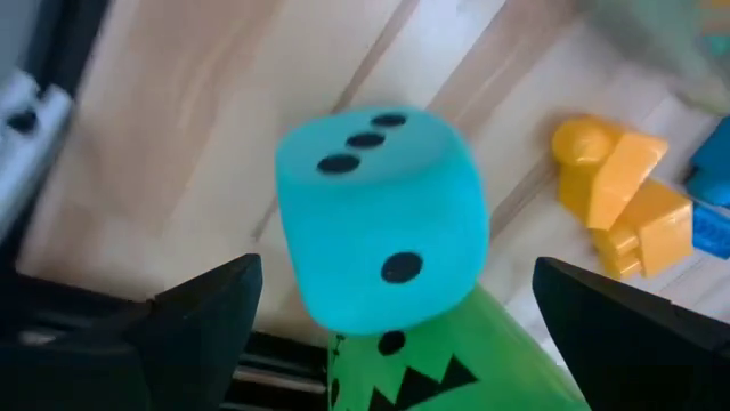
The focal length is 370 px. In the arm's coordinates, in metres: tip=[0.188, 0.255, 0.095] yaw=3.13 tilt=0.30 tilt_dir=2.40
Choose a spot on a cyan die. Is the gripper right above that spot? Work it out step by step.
Cyan die: at (382, 219)
Going straight down, the gripper lands at: (379, 223)
Offset right in the picture ≈ 0.001 m
Offset up in the picture ≈ 0.001 m
Picture right, in the arm's axes = (cos(yaw), sin(yaw)) = (cos(3.13), sin(3.13)) = (-1.000, 0.012)
Picture up, in the arm's axes = (-sin(yaw), cos(yaw)) = (-0.012, -1.000)
Move = offset right · picture right + offset up · picture up = 0.001 · (-1.000, 0.012) + 0.001 · (-0.012, -1.000) = (-0.001, -0.001) m
Target = tip + move = (0.188, 0.255) + (-0.001, -0.001) = (0.187, 0.254) m
Distance to move = √((-0.001)² + (-0.001)²) = 0.001 m
Lined up (within 0.02 m)? 0.001 < 0.02, so yes
